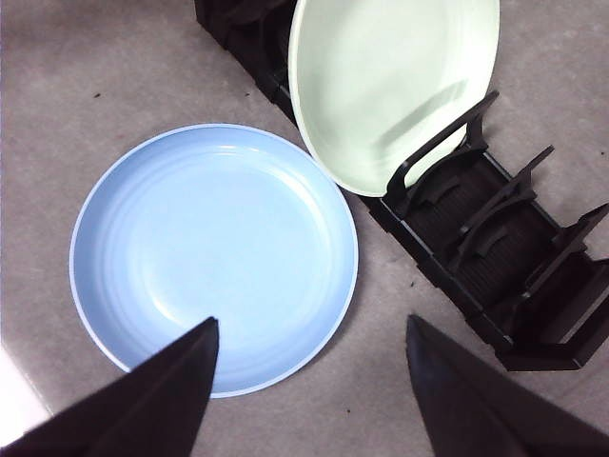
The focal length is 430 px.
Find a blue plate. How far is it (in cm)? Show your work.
Position in the image: (214, 258)
Edge pixels: (78, 215), (351, 298)
Apparent size = sqrt((351 - 78)**2 + (298 - 215)**2) = 285 px
Physical size ~ 19.5 cm
Depth = focal length * physical size / apparent size = 430 * 19.5 / 285 = 29.4 cm
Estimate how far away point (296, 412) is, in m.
0.303
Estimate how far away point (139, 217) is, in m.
0.321
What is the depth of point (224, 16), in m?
0.361
